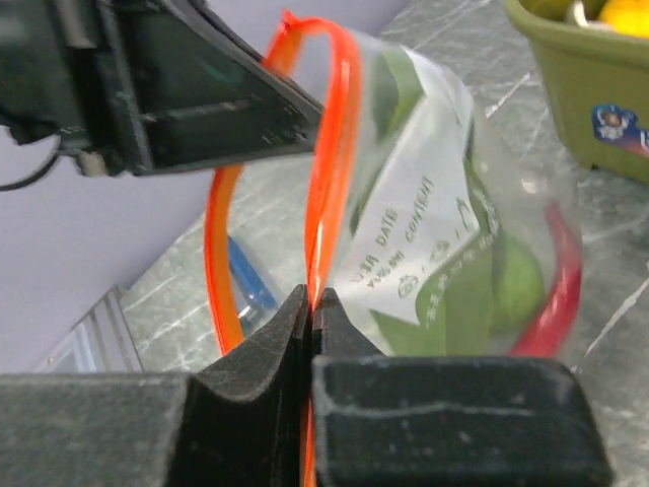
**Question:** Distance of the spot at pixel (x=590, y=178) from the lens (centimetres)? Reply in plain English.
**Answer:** 38.3 cm.

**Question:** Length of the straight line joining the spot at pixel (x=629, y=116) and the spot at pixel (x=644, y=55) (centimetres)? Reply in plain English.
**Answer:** Roughly 6.2 cm in a straight line.

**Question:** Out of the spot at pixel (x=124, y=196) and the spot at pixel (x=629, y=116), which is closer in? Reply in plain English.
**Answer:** The spot at pixel (x=629, y=116), by the look of it.

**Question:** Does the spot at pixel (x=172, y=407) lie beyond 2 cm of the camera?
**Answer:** yes

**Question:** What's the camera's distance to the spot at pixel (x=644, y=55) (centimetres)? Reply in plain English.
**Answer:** I'd estimate 22.8 cm.

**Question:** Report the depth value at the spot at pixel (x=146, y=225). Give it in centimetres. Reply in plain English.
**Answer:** About 65.2 cm from the camera.

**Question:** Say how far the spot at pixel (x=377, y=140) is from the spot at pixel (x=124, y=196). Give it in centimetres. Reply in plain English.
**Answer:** They're about 54.8 cm apart.

